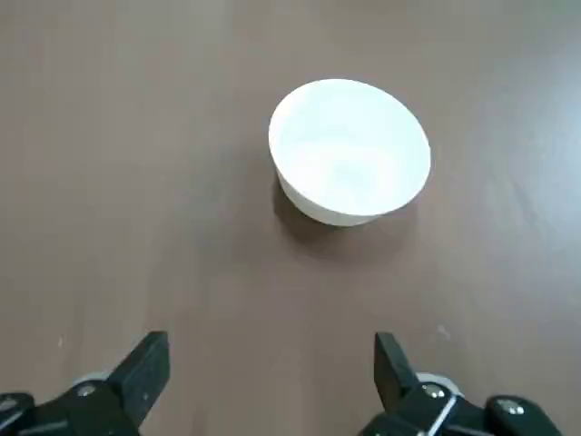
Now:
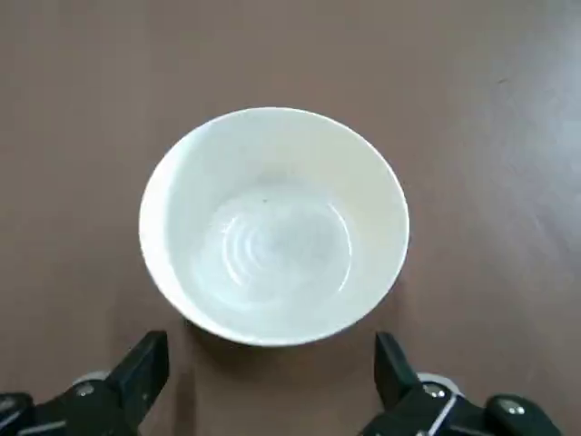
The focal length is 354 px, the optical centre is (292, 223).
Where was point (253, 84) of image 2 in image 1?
[327, 64]
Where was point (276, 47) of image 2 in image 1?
[345, 40]
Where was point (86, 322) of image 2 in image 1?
[210, 202]
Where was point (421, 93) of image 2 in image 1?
[446, 91]
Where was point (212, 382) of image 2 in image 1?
[290, 250]
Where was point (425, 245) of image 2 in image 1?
[434, 193]
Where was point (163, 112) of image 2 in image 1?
[263, 74]
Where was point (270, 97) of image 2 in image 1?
[338, 76]
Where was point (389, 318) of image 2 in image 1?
[405, 232]
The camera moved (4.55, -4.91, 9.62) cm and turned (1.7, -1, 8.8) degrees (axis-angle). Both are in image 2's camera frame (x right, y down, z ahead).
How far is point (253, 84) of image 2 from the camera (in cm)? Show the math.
Same point in image 1: (327, 64)
Lens distortion: small
Without the rotation = (327, 64) rotated by (-1.7, 1, -8.8) degrees = (309, 72)
Parallax in x = 309 - 253 = 56 px
Pixels from centre = 309 - 292 = 17 px
Depth = (focal length * move right - pixels from centre * move ahead) / parallax = (354 * 4.55 - 17 * 9.62) / 56 = (1610.7 - 163.54) / 56 = 1447.16 / 56 = 25.8 cm
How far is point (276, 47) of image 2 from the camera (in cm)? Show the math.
Same point in image 1: (345, 40)
Lens distortion: small
Without the rotation = (345, 40) rotated by (-1.7, 1, -8.8) degrees = (323, 46)
Parallax in x = 323 - 276 = 47 px
Pixels from centre = 323 - 292 = 31 px
Depth = (focal length * move right - pixels from centre * move ahead) / parallax = (354 * 4.55 - 31 * 9.62) / 47 = (1610.7 - 298.22) / 47 = 1312.48 / 47 = 27.9 cm
